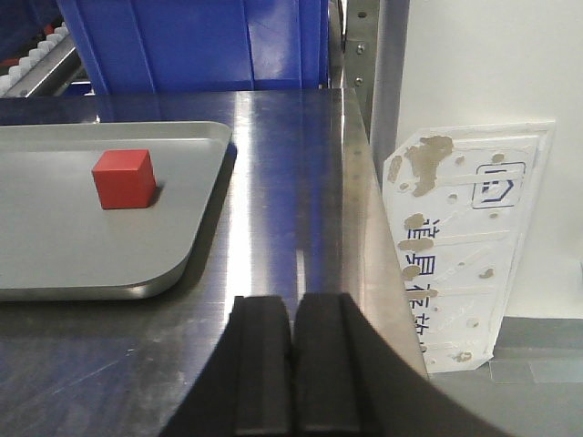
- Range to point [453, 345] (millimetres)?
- Around 1162 millimeters
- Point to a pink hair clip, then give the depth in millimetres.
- No pink hair clip visible
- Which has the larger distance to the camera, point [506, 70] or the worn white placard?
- The worn white placard
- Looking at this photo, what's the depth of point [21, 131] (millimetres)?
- Around 483 millimeters
